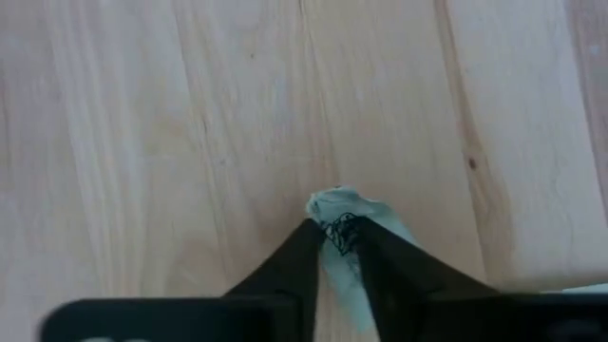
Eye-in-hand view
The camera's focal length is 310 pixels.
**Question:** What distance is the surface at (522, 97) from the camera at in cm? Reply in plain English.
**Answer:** It's about 10.9 centimetres away.

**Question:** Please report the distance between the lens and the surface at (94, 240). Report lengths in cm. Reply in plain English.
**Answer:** Depth: 10.8 centimetres.

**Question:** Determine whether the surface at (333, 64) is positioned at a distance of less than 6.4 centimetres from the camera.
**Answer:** no

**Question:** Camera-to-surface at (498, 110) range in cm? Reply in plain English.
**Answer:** The depth is 10.9 centimetres.

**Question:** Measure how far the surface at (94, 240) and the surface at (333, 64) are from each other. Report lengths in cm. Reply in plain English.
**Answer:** Somewhere around 10.5 centimetres.

